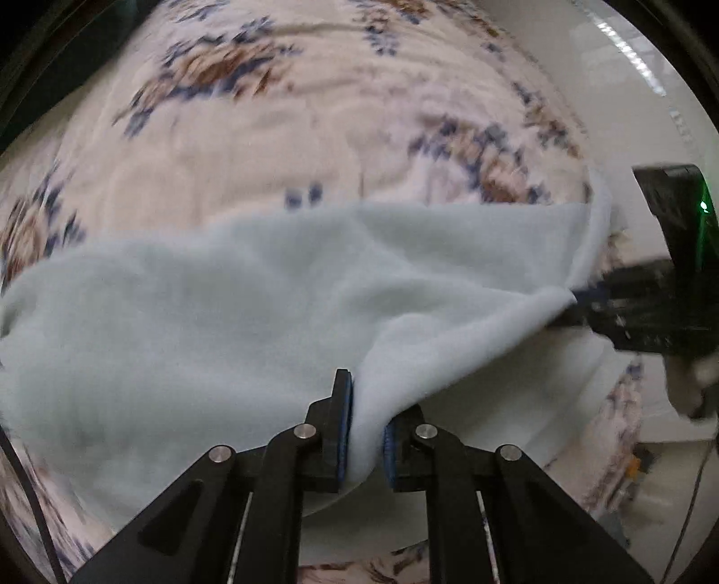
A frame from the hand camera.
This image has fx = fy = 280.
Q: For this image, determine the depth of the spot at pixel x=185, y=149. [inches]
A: The depth of the spot at pixel x=185, y=149 is 6.8 inches.
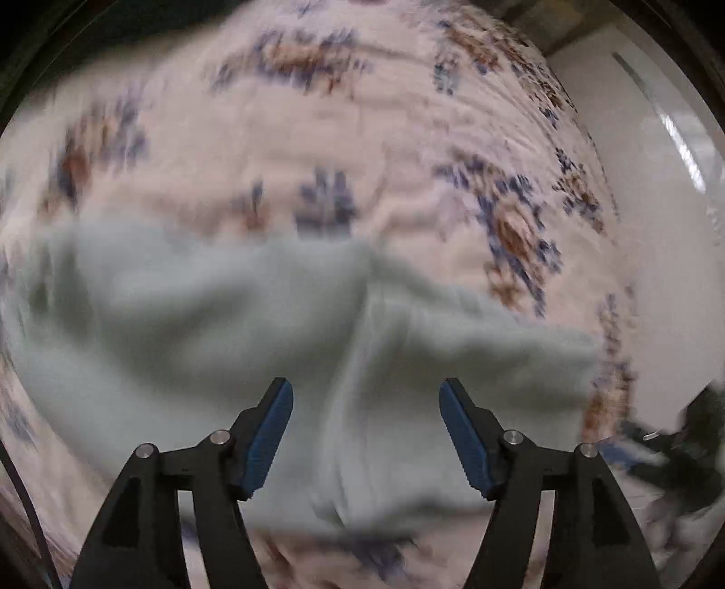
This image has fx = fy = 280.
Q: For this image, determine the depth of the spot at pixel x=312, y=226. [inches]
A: The depth of the spot at pixel x=312, y=226 is 9.2 inches.
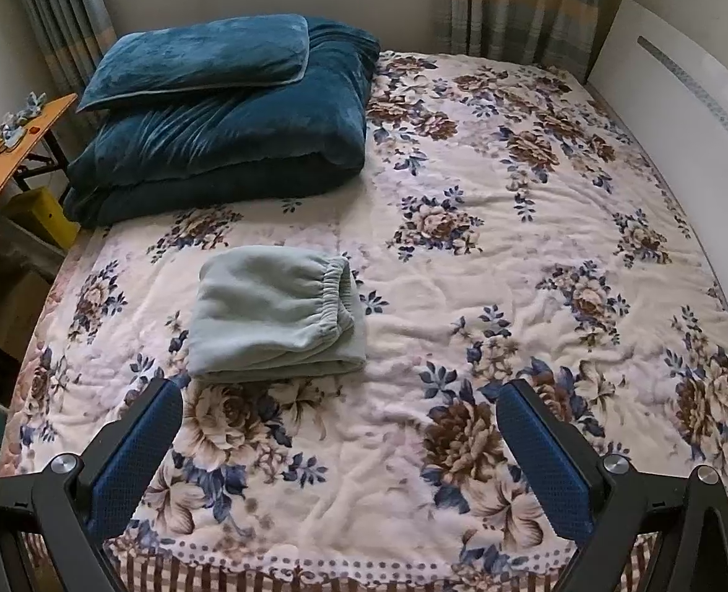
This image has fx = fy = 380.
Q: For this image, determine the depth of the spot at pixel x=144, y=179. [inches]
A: The depth of the spot at pixel x=144, y=179 is 35.1 inches.
